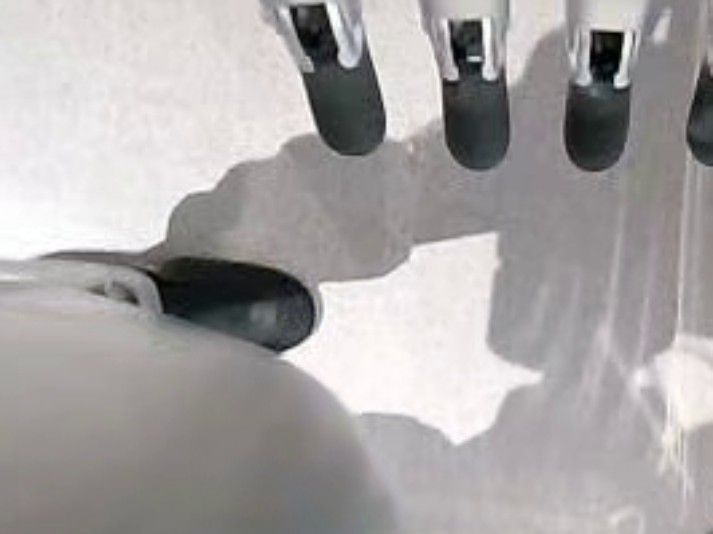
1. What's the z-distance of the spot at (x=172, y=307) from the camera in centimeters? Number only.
65.0
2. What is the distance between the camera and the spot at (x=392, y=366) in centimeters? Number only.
71.5
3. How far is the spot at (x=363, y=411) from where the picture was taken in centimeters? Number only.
71.3
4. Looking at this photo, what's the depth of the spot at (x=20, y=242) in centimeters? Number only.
68.3
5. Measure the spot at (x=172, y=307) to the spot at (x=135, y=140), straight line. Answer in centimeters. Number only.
13.5
